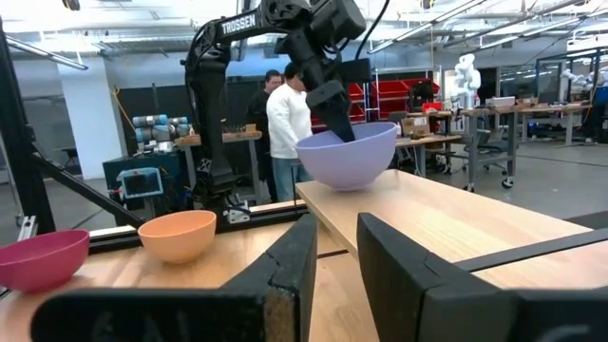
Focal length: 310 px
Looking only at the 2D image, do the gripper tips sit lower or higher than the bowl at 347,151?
lower
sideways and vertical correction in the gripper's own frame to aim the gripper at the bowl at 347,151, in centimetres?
right by 4 / down by 5
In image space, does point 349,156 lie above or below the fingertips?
above
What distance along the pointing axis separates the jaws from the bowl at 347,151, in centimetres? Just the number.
27
